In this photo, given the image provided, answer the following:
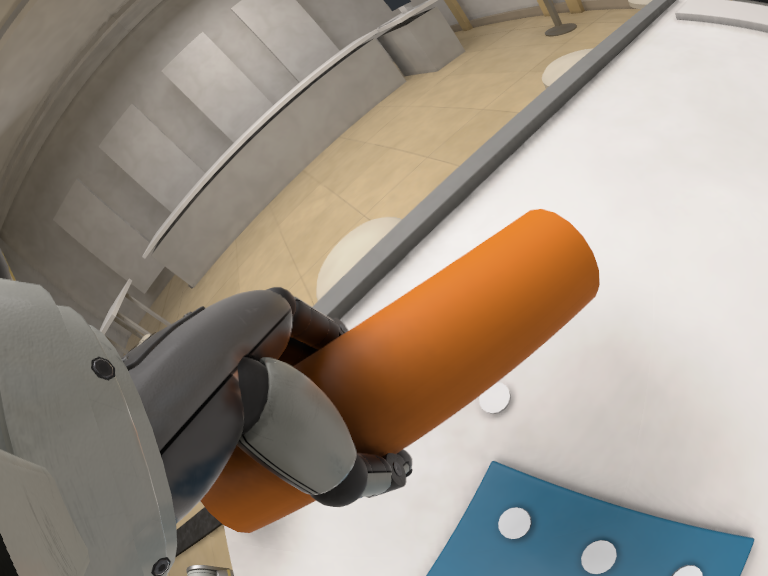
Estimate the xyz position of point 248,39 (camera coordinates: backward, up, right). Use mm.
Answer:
(-4228, 4019, -2192)

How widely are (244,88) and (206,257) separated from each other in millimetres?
2678

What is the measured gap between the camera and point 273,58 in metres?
4.560

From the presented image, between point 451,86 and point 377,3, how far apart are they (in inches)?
146.06

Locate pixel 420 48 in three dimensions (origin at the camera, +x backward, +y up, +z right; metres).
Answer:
(-3.263, 2.752, 0.419)

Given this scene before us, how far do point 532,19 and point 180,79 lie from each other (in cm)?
491.6

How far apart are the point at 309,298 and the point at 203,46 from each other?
15.019 feet

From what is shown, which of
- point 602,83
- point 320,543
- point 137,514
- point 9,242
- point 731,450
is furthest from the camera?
point 9,242

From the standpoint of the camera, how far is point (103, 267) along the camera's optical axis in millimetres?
4805

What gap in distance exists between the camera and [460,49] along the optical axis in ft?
11.159

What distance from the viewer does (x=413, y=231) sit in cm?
41.4

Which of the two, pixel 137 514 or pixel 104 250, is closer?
pixel 137 514

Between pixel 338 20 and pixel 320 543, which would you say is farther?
pixel 338 20

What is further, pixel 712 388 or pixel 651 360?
pixel 651 360

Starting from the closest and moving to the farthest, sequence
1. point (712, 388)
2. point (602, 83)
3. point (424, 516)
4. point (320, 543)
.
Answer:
point (712, 388)
point (424, 516)
point (320, 543)
point (602, 83)

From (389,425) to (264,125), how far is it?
436.2 cm

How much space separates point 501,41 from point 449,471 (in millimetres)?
4236

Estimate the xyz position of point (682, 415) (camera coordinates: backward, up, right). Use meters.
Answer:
(-0.154, -0.084, 0.197)

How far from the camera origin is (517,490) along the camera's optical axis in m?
0.190

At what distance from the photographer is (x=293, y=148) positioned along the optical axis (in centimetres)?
375.9

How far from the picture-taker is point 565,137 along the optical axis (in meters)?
0.376

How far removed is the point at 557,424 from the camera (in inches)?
8.28

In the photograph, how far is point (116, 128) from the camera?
3.674m
